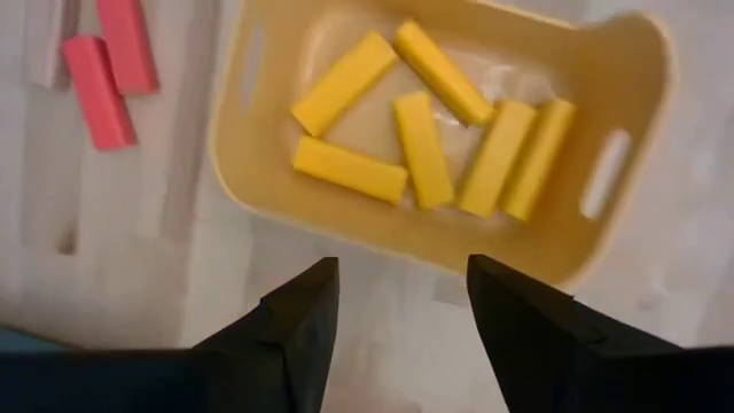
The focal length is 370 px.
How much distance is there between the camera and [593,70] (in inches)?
7.90

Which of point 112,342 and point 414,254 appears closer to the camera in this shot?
point 414,254

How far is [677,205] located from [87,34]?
0.42 meters

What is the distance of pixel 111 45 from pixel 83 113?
0.193ft

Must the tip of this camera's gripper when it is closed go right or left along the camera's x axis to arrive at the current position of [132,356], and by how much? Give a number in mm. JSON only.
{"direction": "left", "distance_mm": 32}

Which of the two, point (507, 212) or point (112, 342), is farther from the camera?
point (112, 342)

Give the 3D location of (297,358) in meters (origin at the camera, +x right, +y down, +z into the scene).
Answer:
(-0.013, 0.027, 0.067)

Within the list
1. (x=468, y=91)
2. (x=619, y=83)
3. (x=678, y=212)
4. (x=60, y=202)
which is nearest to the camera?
(x=619, y=83)

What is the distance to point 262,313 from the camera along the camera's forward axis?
0.07m

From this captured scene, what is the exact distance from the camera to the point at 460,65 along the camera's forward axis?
23.7 cm

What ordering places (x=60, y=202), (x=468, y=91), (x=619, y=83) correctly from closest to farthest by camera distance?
1. (x=619, y=83)
2. (x=468, y=91)
3. (x=60, y=202)

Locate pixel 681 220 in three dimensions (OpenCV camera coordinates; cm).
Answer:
(21.1, 0.9, 24.7)

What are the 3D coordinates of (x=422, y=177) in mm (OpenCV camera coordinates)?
(34, -20, 236)

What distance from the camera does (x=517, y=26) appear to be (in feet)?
0.65

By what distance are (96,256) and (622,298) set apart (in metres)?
0.39

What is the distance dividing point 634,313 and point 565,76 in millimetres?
174

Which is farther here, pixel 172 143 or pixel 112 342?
pixel 112 342

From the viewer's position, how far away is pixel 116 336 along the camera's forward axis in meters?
0.30

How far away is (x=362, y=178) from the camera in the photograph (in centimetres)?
24.0

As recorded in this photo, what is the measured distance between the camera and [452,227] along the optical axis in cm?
24.6

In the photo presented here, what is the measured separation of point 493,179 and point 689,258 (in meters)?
0.15

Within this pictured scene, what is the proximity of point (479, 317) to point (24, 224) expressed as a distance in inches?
13.93

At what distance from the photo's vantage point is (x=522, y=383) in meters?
0.08

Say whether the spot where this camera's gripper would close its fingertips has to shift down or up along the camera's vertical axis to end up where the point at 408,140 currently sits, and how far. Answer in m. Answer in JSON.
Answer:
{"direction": "up", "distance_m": 0.061}

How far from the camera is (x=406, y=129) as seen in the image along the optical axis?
0.766ft

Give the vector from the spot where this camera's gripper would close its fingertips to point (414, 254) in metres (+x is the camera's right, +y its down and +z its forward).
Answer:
(0.013, 0.005, 0.081)

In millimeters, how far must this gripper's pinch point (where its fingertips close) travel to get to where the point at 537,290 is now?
38
